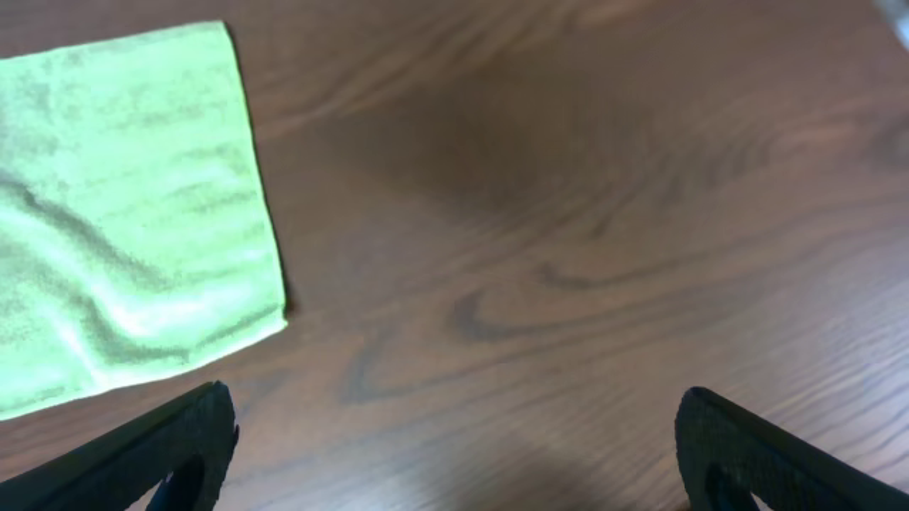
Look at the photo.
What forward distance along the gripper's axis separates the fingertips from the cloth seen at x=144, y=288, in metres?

0.226 m

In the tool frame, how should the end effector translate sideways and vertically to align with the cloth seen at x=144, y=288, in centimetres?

Left 23.0 cm, down 9.5 cm

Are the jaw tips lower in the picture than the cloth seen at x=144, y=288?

Yes

